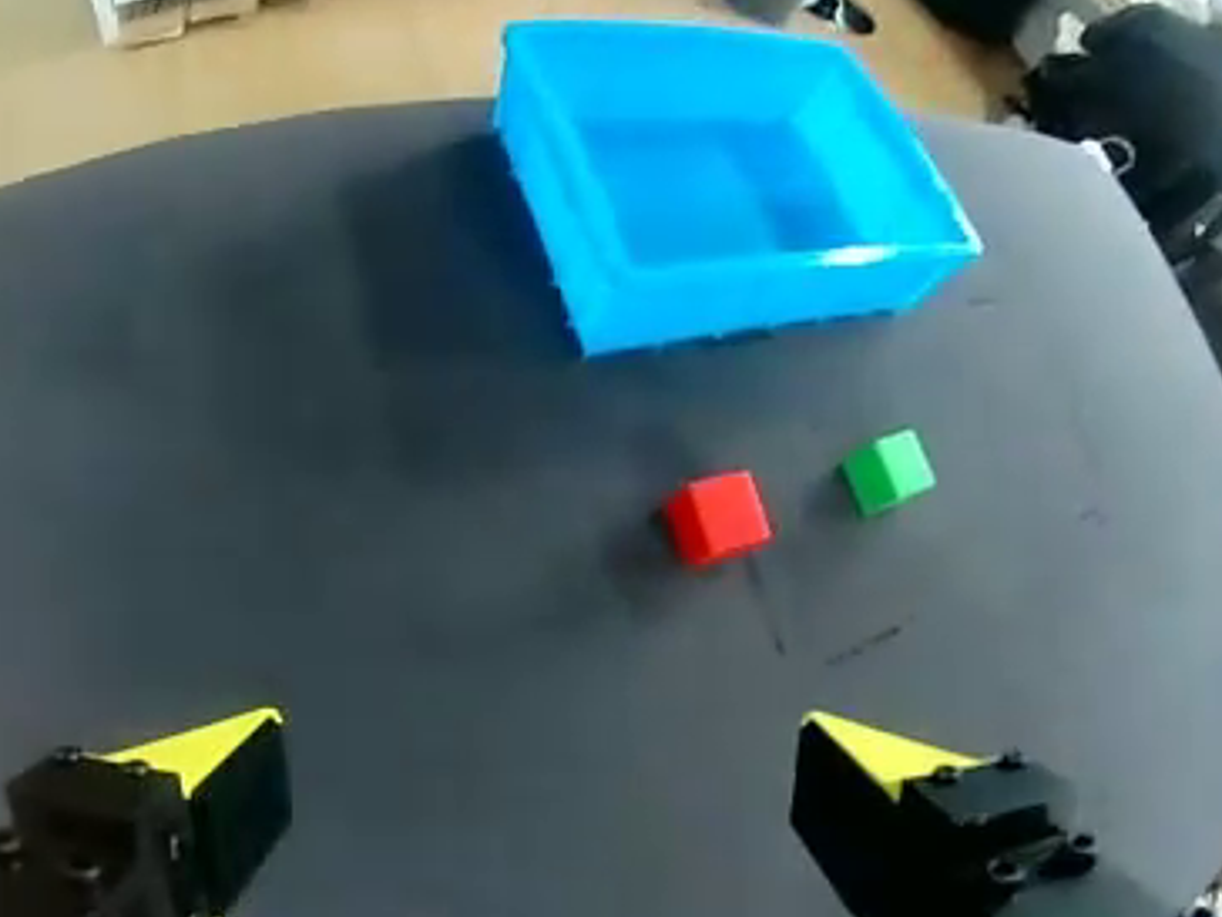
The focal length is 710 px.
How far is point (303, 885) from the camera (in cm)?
21.8
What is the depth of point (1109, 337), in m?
0.44
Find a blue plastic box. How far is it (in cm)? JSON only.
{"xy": [720, 179], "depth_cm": 37.9}
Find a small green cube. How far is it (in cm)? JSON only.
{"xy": [891, 468], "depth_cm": 30.0}
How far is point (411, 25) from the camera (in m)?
1.40
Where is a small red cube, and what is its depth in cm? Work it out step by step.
Position in the image: (720, 518)
Endpoints: (702, 477), (729, 557)
Span in pixels = √((729 - 702)² + (557 - 477)²) = 84 px
Actual span ≈ 3.4 cm
Distance from the camera = focal length · actual span / span in pixels = 710 · 3.4 / 84 = 28.7 cm
